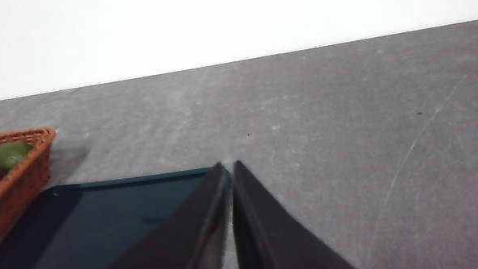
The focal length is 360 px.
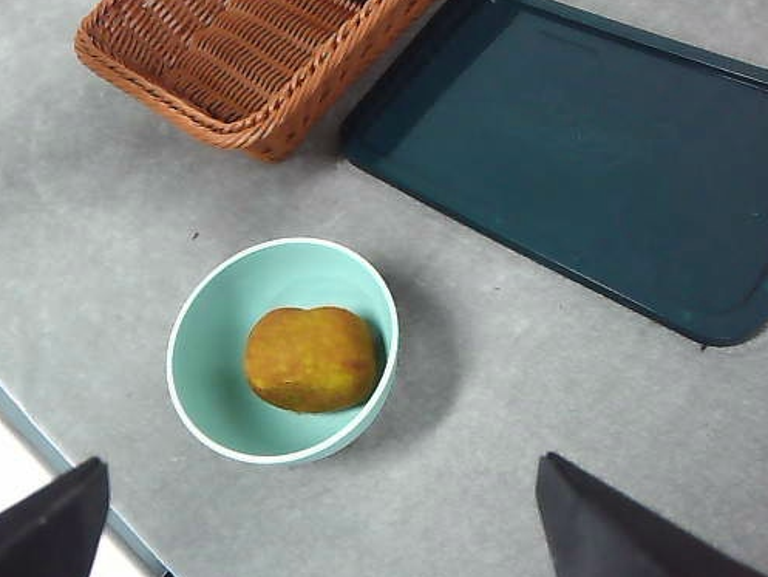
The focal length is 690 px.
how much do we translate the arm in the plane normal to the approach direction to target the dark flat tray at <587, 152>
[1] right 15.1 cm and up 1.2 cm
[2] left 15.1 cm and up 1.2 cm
1
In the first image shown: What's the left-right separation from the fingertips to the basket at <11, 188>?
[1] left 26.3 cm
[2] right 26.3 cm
1
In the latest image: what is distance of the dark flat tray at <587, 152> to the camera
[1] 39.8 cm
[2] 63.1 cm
1
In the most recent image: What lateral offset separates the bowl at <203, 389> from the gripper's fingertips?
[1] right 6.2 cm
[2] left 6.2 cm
2
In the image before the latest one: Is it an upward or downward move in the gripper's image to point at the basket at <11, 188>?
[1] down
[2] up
1
